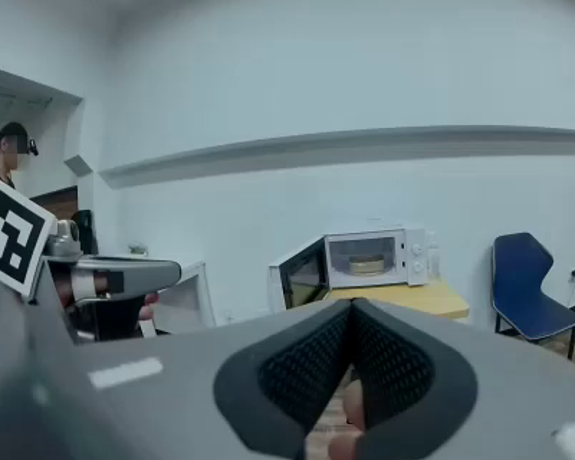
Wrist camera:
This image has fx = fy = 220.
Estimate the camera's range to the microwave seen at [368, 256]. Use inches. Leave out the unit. 36.9
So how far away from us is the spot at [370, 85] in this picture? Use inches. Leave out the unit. 38.0
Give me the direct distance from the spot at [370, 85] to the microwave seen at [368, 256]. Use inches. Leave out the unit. 36.4
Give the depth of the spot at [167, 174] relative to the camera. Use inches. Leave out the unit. 67.4
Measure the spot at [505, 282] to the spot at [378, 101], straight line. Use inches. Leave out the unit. 50.6
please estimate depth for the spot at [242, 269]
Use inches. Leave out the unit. 62.1
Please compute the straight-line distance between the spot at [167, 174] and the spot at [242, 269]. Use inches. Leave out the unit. 37.8
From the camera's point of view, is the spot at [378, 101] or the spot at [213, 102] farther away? spot at [213, 102]
